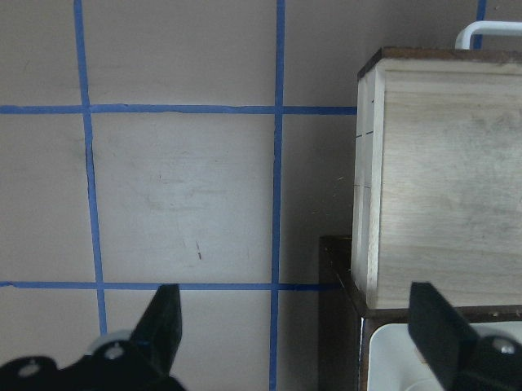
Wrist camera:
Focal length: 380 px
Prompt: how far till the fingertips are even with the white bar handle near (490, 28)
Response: 21.4 cm

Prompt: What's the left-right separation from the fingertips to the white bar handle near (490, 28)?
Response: Right by 18.0 cm

